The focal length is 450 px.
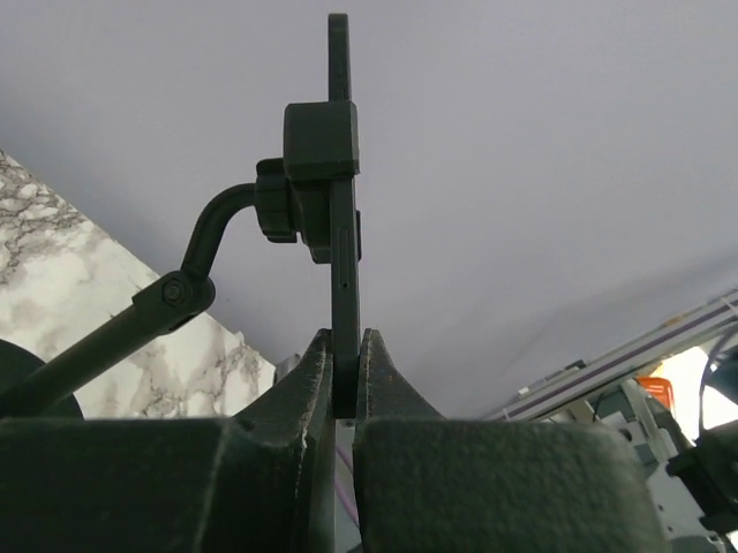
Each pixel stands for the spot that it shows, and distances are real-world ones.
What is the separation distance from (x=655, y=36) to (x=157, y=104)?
1.546 ft

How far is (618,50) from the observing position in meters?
0.424

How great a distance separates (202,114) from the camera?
0.428 meters

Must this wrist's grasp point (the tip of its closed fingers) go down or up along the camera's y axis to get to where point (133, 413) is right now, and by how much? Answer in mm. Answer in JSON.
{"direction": "down", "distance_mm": 89}

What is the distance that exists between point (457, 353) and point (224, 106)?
0.432 meters

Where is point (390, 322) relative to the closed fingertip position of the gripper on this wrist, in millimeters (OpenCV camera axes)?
(30, 34, 451)

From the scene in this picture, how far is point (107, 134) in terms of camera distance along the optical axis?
43.0 centimetres

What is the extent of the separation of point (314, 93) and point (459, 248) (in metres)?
0.239

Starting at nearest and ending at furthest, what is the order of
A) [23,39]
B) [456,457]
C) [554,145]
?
[456,457] < [23,39] < [554,145]

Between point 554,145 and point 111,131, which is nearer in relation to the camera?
point 111,131

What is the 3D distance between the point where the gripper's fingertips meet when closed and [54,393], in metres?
0.151

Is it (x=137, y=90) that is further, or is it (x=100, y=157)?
(x=100, y=157)

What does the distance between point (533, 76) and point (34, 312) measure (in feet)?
1.569

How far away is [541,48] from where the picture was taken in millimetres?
419

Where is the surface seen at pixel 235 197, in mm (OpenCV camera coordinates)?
(-54, -33, 177)

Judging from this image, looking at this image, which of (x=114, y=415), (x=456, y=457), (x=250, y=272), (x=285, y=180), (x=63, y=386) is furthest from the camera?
(x=250, y=272)

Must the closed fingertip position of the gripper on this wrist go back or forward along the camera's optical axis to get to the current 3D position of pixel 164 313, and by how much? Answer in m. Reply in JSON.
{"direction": "forward", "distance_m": 0.033}

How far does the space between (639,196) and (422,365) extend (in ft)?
1.150

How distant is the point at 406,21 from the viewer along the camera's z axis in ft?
1.302

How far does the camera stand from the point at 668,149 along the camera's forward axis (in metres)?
0.487

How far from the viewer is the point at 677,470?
0.407 m

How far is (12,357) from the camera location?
24.0 cm

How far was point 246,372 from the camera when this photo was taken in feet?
1.708

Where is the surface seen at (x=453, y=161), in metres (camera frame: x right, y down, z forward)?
(0.085, -0.127, 0.477)

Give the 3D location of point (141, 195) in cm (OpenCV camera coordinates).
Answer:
(-24.1, -9.0, 46.7)

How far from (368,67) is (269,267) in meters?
0.247

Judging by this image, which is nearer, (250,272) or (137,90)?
(137,90)
